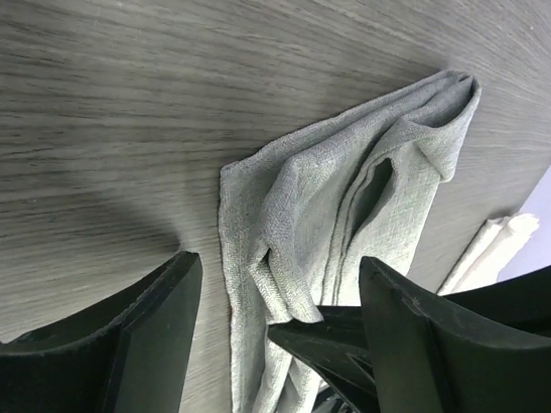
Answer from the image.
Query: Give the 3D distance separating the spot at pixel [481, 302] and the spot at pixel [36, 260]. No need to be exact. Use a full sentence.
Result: Going straight from the spot at pixel [481, 302] to the spot at pixel [36, 260] covers 6 inches.
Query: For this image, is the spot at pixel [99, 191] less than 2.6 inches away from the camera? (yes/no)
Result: No.
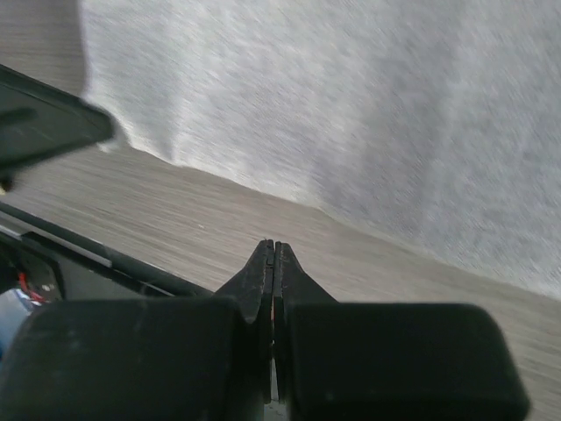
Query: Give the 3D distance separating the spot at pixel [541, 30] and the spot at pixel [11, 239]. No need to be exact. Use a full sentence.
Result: Going straight from the spot at pixel [541, 30] to the spot at pixel [11, 239] covers 21 inches.
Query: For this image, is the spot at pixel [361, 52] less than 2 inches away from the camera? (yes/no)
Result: No.
